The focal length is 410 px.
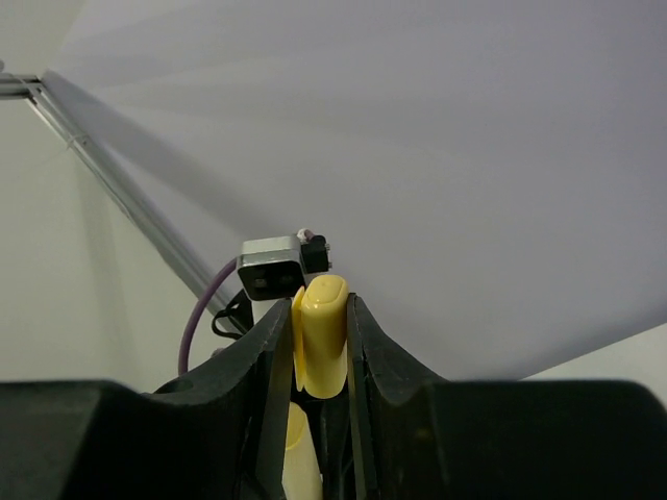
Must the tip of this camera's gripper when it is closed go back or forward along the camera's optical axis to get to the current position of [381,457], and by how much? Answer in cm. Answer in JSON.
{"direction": "back", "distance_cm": 9.3}

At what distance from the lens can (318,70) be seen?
2.022 feet

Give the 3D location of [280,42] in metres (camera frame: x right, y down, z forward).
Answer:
(-0.083, -0.319, 0.620)

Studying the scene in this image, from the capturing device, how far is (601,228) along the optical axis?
559 millimetres

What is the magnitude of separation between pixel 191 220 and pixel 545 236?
0.626 m

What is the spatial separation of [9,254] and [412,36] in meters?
0.954

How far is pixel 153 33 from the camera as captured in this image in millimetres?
687

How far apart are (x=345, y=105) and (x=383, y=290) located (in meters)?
0.310

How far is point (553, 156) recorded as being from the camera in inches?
21.50

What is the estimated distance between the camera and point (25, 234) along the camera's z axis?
2.957ft

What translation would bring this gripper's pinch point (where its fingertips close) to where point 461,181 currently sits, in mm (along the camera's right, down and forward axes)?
(189, -123, 452)

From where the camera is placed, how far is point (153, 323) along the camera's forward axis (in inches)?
34.74

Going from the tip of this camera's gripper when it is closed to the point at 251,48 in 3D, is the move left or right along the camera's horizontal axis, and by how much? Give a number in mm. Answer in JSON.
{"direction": "left", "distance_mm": 126}

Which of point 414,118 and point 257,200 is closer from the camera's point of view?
point 414,118

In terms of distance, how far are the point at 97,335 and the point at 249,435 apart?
38.94 inches

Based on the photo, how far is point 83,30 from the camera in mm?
735

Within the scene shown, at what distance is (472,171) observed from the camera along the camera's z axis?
59.0 cm

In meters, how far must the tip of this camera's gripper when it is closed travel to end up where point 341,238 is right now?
0.558

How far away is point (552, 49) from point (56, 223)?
3.199ft

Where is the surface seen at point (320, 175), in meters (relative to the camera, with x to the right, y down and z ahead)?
(-0.025, -0.127, 0.676)

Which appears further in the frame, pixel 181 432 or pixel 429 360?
pixel 429 360

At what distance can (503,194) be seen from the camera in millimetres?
587

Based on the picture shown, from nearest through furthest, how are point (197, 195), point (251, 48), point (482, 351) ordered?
point (251, 48), point (482, 351), point (197, 195)

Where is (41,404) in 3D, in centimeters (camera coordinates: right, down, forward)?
(-2.4, 1.2, 3.3)

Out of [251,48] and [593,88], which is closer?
[593,88]

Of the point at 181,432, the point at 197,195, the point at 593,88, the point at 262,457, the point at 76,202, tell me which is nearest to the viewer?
the point at 181,432

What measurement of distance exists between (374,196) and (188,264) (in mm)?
381
